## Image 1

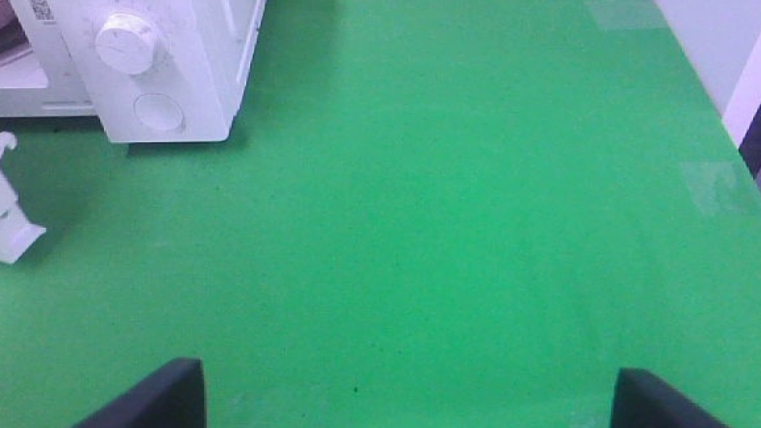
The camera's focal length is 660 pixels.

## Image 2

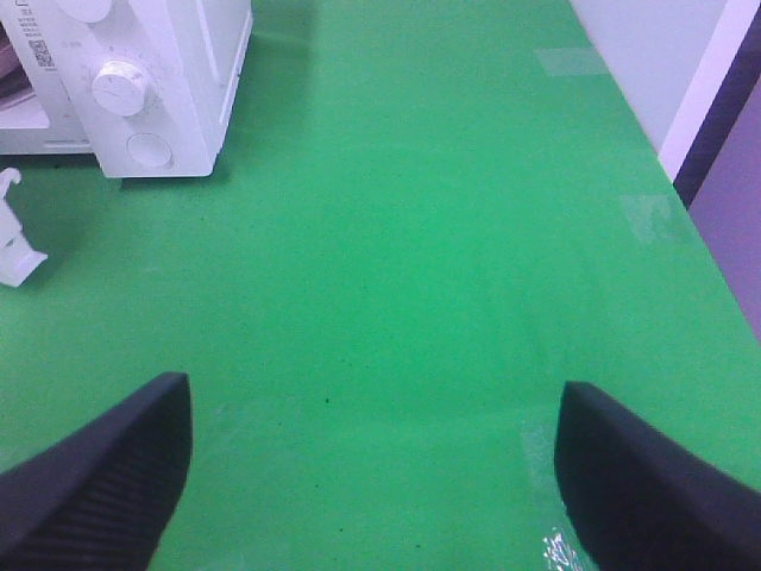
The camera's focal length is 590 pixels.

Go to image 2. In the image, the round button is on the left.
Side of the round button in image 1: left.
